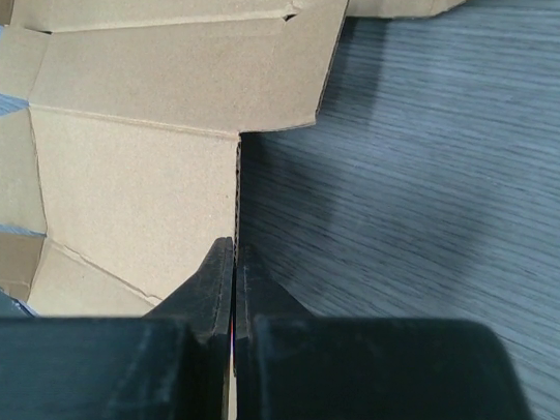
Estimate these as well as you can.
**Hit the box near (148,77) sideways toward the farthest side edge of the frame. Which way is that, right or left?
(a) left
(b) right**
(b) right

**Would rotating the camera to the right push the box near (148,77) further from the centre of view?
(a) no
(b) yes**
(b) yes

